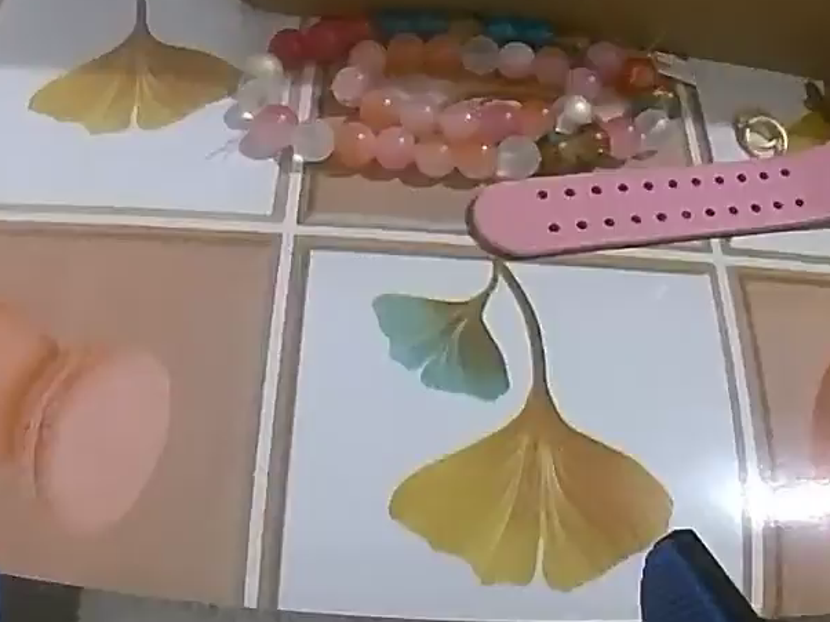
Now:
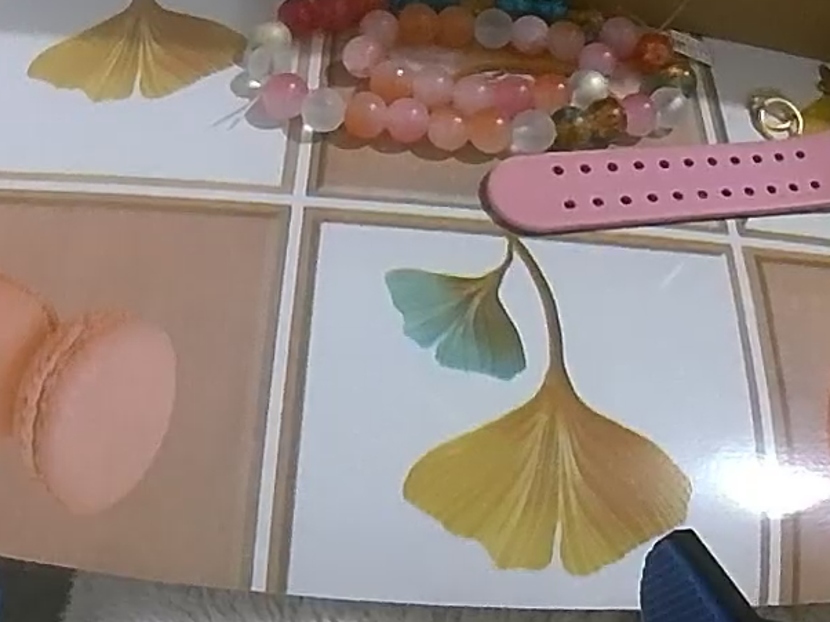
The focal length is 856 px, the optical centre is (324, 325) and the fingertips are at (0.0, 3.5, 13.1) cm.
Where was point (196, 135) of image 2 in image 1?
[190, 166]
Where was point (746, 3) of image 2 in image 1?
[731, 23]
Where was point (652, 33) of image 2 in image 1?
[638, 56]
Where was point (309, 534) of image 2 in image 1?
[299, 551]
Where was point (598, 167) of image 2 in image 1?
[582, 191]
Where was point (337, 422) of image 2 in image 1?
[325, 444]
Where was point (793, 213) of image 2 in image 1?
[777, 230]
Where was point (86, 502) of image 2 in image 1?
[85, 522]
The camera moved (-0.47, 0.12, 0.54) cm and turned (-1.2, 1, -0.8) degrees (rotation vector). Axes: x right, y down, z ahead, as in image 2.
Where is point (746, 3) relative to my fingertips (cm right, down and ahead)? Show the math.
In image 1: (731, 23)
Lens distortion: too large to triangulate
Depth ≈ 18.2 cm
Right of the camera ≈ 10.4 cm
Down from the camera ≈ -7.9 cm
From the fingertips = (right, down, depth) - fingertips = (10.4, -7.9, 18.2) - (0.0, 3.5, 13.1) = (10.4, -11.4, 5.1) cm
Would closing now pinch that exact spot? no
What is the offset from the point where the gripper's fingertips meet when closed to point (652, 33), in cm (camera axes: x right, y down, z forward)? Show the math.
In image 1: (638, 56)
Lens distortion: too large to triangulate
Depth ≈ 19.3 cm
Right of the camera ≈ 8.2 cm
Down from the camera ≈ -7.2 cm
From the fingertips = (right, down, depth) - fingertips = (8.2, -7.2, 19.3) - (0.0, 3.5, 13.1) = (8.2, -10.7, 6.2) cm
Would closing now pinch that exact spot? no
